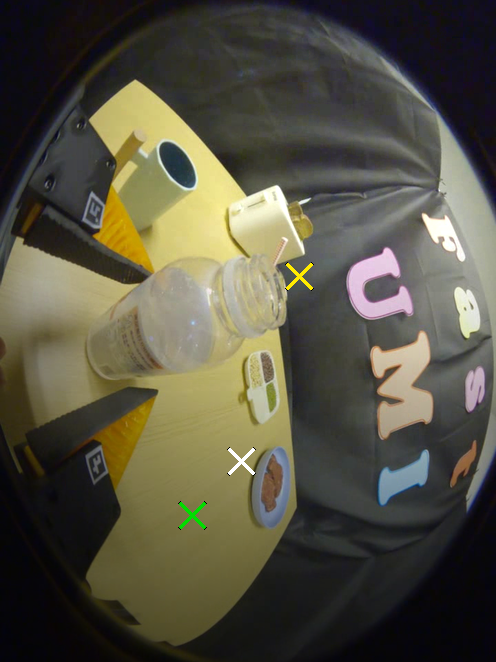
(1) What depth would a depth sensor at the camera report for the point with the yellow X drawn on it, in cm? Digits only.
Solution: 94.7
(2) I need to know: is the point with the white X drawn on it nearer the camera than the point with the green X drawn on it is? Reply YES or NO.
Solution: NO
